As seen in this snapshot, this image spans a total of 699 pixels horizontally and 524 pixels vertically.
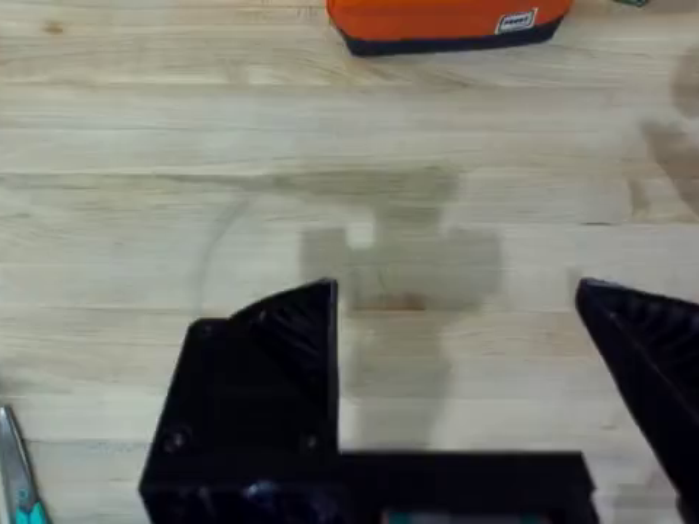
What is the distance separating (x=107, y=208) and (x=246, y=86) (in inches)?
7.58

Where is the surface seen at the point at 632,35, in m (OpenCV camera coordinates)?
(0.289, -0.231, 0.550)

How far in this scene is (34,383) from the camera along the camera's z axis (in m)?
0.549

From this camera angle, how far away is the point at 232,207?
54.7 centimetres

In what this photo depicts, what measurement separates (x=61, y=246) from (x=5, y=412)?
0.606 feet

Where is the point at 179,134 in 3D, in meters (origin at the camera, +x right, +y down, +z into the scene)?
(-0.175, -0.132, 0.546)

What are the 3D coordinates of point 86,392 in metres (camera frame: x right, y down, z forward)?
(-0.276, 0.137, 0.550)

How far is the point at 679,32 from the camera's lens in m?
0.550

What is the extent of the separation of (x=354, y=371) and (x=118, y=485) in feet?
0.908

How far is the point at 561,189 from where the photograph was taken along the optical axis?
0.550m

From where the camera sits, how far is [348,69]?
21.54 inches

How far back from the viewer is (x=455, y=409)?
55.4 centimetres

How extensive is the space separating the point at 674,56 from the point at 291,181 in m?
0.411

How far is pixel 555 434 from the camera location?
556 mm

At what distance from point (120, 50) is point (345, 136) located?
0.819ft

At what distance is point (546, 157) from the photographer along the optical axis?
550 millimetres

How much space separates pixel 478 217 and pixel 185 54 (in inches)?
13.60

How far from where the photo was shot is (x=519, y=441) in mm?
556
